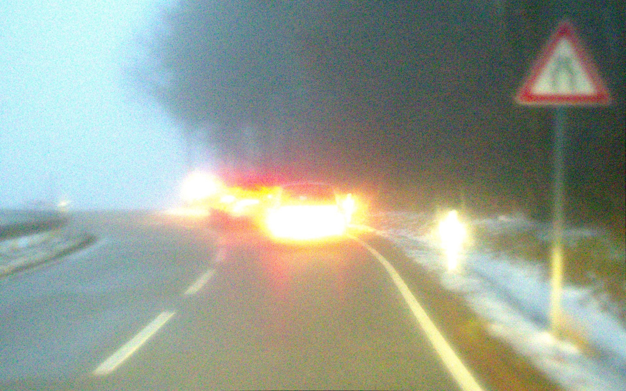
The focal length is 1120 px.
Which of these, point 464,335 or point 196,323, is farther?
point 196,323

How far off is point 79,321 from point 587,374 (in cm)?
581

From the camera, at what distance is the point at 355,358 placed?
31.0 ft

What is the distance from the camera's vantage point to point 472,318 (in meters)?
11.6

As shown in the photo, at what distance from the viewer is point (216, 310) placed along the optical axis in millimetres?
13367

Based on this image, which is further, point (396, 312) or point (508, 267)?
point (508, 267)

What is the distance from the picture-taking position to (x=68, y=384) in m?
8.23

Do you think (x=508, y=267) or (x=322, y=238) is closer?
(x=508, y=267)

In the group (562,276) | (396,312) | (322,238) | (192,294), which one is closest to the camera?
(396,312)

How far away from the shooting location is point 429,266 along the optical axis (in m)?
18.1

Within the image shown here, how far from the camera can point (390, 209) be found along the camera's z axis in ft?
141

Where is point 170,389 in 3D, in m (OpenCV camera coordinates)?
(-1.02, 1.43, 8.10)

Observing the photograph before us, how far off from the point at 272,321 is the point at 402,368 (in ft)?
10.2

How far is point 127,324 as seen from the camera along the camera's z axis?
11.8m

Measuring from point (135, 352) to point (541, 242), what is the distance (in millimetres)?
14998

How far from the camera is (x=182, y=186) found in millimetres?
53833

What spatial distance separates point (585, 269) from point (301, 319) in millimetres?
7829

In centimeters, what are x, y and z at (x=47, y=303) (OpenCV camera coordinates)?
(-322, 136, 1367)

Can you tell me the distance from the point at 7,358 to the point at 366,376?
3108 mm

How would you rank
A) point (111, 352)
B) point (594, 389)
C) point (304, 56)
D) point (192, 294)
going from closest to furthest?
point (594, 389)
point (111, 352)
point (192, 294)
point (304, 56)

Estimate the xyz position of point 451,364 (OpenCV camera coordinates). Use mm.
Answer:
(1154, 1412, 9157)

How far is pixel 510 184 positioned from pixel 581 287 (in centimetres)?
1596

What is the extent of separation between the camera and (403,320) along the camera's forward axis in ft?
38.7
